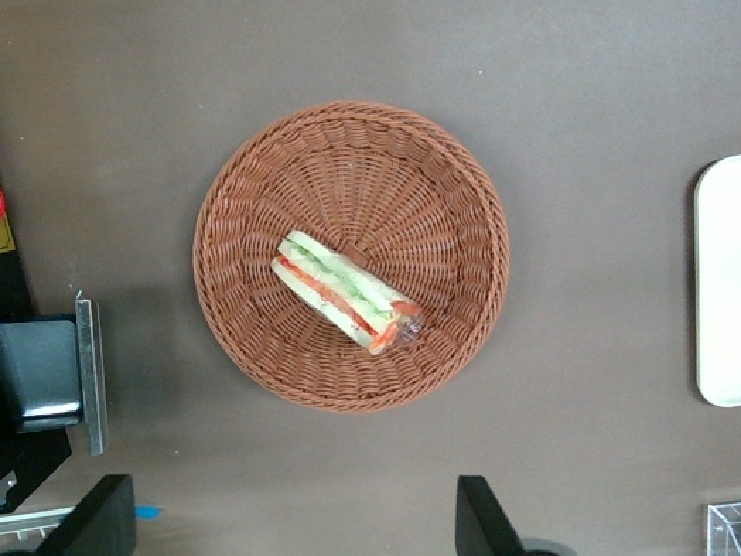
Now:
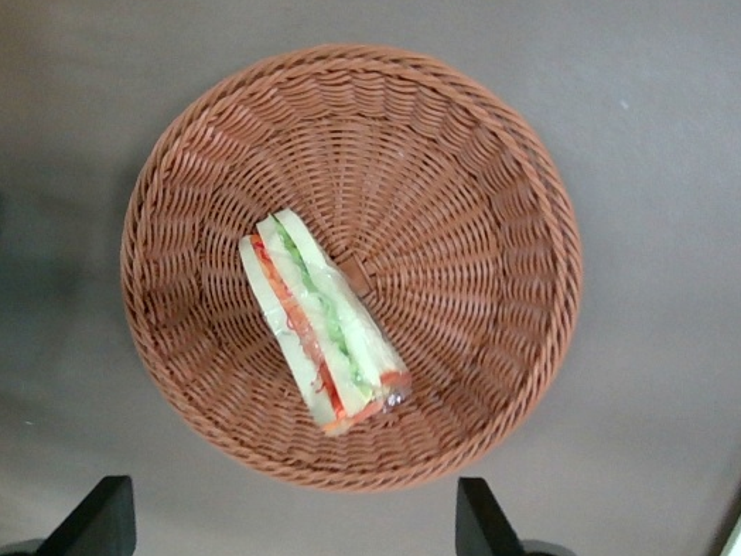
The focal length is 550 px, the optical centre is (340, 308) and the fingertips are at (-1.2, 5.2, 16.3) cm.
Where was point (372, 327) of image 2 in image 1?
[377, 280]
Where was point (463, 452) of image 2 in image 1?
[473, 340]
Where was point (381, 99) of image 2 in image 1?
[323, 137]
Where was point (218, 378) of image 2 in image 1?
[293, 362]
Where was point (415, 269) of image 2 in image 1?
[391, 234]
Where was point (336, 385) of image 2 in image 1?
[366, 321]
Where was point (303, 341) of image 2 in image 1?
[336, 304]
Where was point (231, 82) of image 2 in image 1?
[228, 166]
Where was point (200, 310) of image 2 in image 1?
[262, 322]
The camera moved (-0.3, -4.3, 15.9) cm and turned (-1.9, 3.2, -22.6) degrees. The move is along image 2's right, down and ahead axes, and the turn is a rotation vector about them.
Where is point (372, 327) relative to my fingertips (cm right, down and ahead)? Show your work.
Same point in image 1: (377, 280)
Lens distortion: small
With the camera's turn undone = (377, 280) rotated by (1.9, -3.2, 22.6) degrees = (359, 273)
Disparity in y = 273 - 327 = -54 px
Pixels from centre = 273 - 308 = -35 px
Depth = (focal length * move down - pixels from centre * move ahead) / disparity = (550 * (-4.3) - (-35) * 15.9) / (-54) = (-2365 - (-556.5)) / (-54) = -1808.5 / (-54) = 33.5 cm
Right of the camera = (x - centre x) * depth / focal length = (372 - 340) * 33.5 / 550 = 1.9 cm
Down from the camera = (y - centre y) * depth / focal length = (327 - 308) * 33.5 / 550 = 1.2 cm
From the fingertips = (right, down, depth) - fingertips = (1.9, 1.2, 33.5) - (-1.2, 5.2, 16.3) = (3.1, -4.0, 17.2) cm
Between the fingers? no
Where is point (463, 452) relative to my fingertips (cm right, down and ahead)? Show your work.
Same point in image 1: (473, 340)
Lens distortion: small
With the camera's turn undone = (473, 340) rotated by (1.9, -3.2, 22.6) degrees = (423, 364)
Disparity in y = 364 - 452 = -88 px
Pixels from centre = 364 - 308 = 56 px
Depth = (focal length * move down - pixels from centre * move ahead) / disparity = (550 * (-4.3) - 56 * 15.9) / (-88) = (-2365 - 890.4) / (-88) = -3255.4 / (-88) = 37.0 cm
Right of the camera = (x - centre x) * depth / focal length = (463 - 340) * 37.0 / 550 = 8.3 cm
Down from the camera = (y - centre y) * depth / focal length = (452 - 308) * 37.0 / 550 = 9.7 cm
From the fingertips = (right, down, depth) - fingertips = (8.3, 9.7, 37.0) - (-1.2, 5.2, 16.3) = (9.5, 4.5, 20.7) cm
Between the fingers? no
